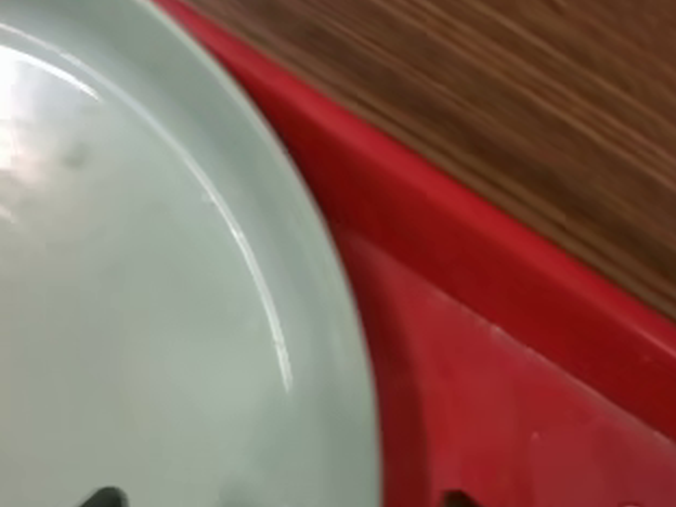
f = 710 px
the spot at (341, 113) camera range: 11 centimeters
the spot at (547, 362) camera range: 13 centimeters
the spot at (161, 196) camera range: 12 centimeters
the spot at (284, 432) camera range: 12 centimeters
the spot at (180, 144) camera range: 12 centimeters
the spot at (198, 27) camera range: 11 centimeters
distance camera to the spot at (22, 226): 12 centimeters
distance between the spot at (161, 196) and the spot at (180, 144): 1 centimeter
